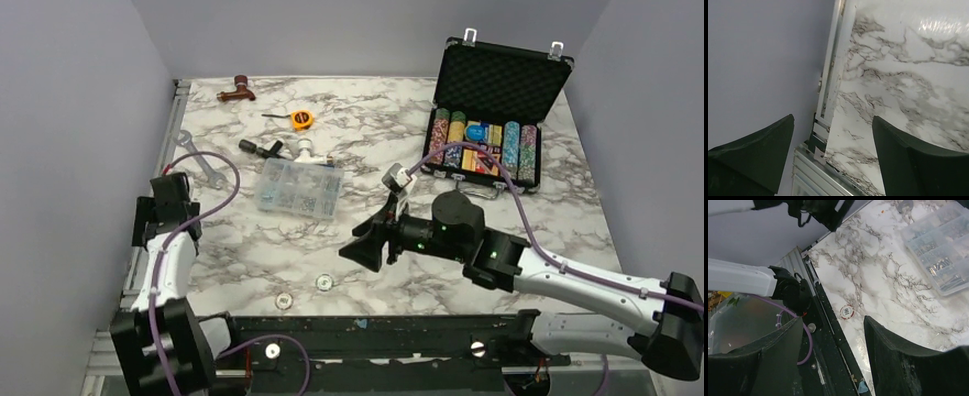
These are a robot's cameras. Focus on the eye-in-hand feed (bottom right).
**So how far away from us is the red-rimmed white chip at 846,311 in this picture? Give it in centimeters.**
42 cm.

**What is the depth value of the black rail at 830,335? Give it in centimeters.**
42 cm.

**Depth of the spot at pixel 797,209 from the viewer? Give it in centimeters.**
32 cm.

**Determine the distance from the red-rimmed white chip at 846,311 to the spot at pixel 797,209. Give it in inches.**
10 in.

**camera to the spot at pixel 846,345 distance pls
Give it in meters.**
0.39 m.

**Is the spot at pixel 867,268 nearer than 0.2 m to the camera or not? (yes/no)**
No.

